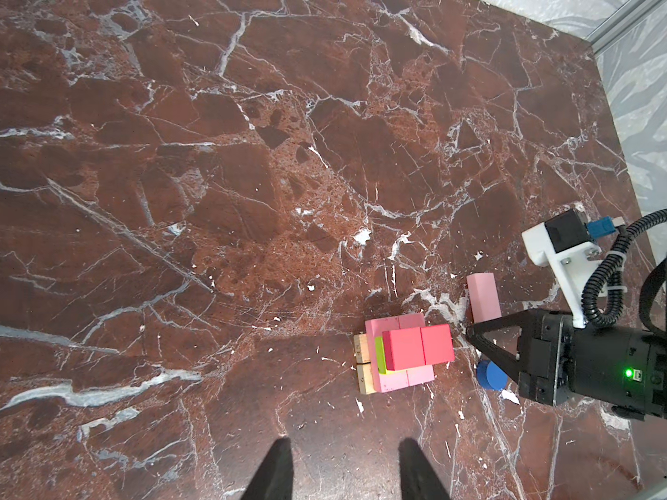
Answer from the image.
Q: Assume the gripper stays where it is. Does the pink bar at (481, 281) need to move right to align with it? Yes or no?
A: no
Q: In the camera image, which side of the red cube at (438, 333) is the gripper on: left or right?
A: left
